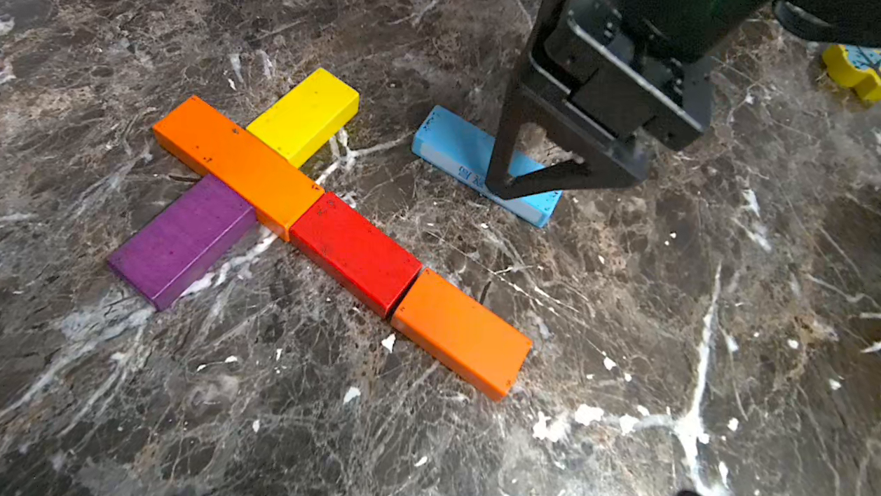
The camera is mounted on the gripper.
open gripper how much for the purple block at pixel (185, 241)? -> around 3.3 cm
To grasp the yellow block at pixel (305, 115), what opening width is needed? -> around 3.3 cm
What is the distance between the camera and the yellow block at pixel (305, 115)? -> around 25.9 cm
Not the pixel distance, the real one: how far is the yellow block at pixel (305, 115) from the purple block at pixel (185, 241)? -> around 9.0 cm
How far off is the purple block at pixel (185, 241) from whoever took this picture? -> around 21.4 cm
